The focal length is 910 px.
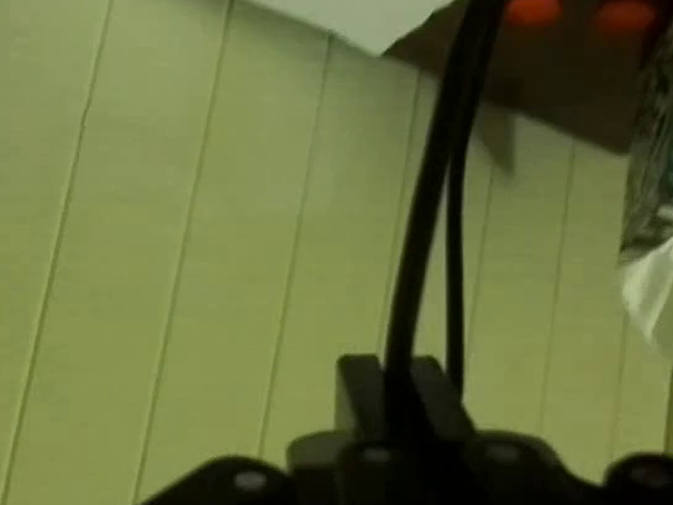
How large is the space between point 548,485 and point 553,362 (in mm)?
655

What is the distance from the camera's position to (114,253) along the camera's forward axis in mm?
572

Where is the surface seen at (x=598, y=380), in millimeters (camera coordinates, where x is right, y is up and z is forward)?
(216, -108, 781)

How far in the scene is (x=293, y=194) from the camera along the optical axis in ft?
2.125

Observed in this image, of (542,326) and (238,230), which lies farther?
(542,326)

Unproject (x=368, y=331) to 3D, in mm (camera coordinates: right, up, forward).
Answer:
(22, -58, 666)

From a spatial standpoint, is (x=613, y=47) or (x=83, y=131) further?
(x=613, y=47)

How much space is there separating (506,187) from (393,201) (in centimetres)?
11.3

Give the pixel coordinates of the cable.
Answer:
[425,209]

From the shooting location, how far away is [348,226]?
669 millimetres

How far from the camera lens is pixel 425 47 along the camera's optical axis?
2.232ft

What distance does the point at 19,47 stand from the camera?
0.557 meters

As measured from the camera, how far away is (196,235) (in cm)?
60.4

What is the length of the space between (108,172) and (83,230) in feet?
0.139

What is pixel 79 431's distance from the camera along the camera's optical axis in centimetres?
54.4

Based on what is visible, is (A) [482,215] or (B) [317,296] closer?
(B) [317,296]

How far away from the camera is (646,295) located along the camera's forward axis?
24.24 inches

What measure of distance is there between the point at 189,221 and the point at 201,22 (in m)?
0.140
